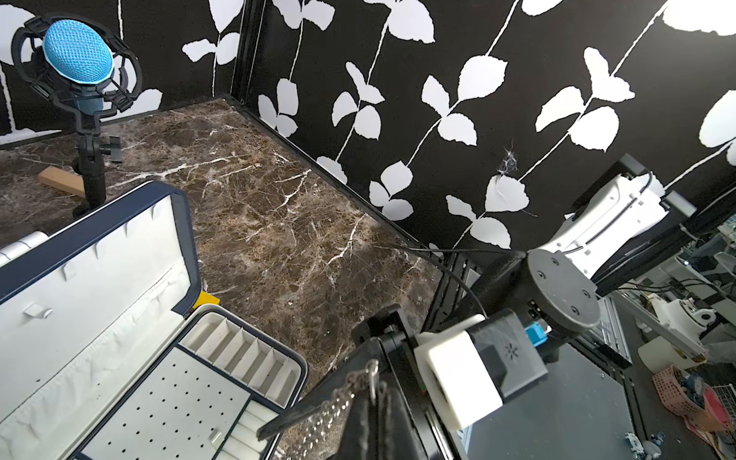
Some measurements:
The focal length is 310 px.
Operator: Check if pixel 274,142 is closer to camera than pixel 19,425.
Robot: No.
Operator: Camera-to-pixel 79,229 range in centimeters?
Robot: About 24.5 centimeters.
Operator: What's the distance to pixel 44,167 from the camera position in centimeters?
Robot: About 49.8 centimeters.
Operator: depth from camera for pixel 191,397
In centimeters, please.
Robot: About 33.3 centimeters.
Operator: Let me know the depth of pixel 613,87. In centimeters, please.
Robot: About 52.3 centimeters.
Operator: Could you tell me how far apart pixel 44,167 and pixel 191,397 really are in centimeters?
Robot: About 44.0 centimeters.
